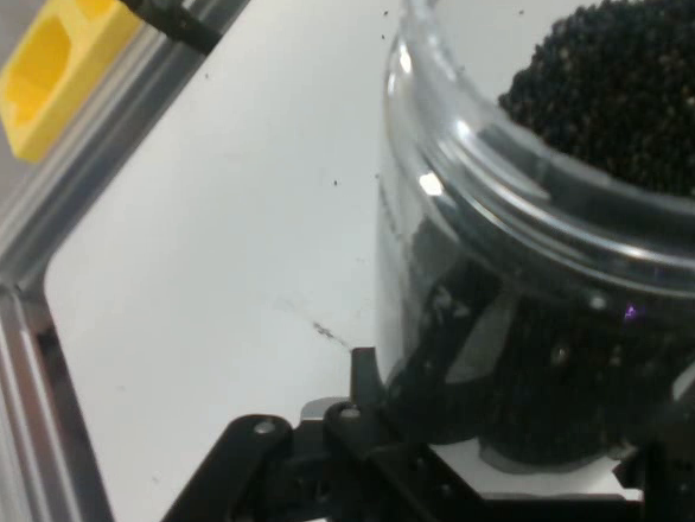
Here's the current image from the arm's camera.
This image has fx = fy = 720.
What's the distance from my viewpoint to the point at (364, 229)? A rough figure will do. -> 0.44 m, roughly.
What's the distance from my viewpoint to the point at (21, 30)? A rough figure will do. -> 1.33 m, roughly.
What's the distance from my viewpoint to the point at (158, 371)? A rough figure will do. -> 0.53 m, roughly.
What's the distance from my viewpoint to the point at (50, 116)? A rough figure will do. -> 0.73 m, roughly.
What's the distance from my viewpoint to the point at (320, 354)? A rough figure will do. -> 0.44 m, roughly.
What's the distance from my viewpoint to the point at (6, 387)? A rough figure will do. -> 0.69 m, roughly.
